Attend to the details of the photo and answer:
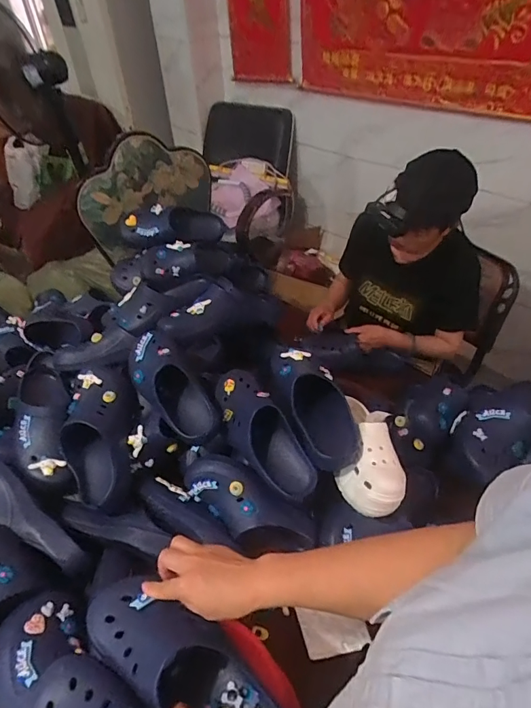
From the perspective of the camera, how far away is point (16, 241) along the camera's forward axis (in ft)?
8.198

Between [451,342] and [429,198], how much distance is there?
420 mm

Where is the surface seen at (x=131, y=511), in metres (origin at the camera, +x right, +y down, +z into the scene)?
(-0.258, 0.304, 0.838)

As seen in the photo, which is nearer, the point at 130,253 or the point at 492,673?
the point at 492,673

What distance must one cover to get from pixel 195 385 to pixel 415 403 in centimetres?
49.5

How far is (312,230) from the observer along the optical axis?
7.662ft

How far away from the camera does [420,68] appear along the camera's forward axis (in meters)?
1.751

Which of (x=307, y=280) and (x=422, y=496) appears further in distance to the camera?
(x=307, y=280)

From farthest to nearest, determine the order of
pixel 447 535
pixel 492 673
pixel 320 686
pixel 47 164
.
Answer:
pixel 47 164 → pixel 320 686 → pixel 447 535 → pixel 492 673

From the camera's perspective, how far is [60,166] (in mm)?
2495

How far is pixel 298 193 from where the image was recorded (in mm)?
2266

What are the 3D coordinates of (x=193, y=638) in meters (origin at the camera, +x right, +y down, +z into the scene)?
(-0.083, 0.325, 0.498)

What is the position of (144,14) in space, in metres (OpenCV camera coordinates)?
(-0.555, -1.561, 2.004)

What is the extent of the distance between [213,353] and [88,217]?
24.90 inches

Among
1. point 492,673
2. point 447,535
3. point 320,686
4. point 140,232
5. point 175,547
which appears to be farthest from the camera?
point 140,232

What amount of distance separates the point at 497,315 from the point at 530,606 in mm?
1266

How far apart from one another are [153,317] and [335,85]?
5.041 ft

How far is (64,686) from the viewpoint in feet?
1.568

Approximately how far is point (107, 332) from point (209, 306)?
0.805ft

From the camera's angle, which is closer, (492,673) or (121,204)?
(492,673)

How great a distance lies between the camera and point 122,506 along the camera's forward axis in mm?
839

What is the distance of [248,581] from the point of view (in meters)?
0.482

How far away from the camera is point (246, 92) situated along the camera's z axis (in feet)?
7.757
